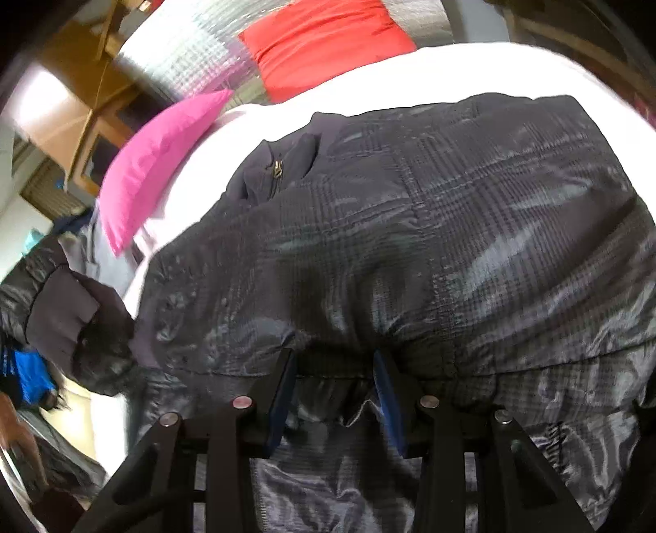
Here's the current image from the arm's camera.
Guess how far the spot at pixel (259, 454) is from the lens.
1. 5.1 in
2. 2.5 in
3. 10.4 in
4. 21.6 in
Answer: 2
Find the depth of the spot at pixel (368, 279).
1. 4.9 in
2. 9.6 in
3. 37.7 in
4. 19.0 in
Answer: 1
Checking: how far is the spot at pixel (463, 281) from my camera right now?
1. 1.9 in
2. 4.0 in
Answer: 2
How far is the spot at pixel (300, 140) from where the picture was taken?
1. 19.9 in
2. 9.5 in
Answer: 2
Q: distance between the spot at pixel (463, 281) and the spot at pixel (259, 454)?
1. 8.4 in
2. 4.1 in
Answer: 2
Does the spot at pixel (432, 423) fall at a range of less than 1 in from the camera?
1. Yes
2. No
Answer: 2
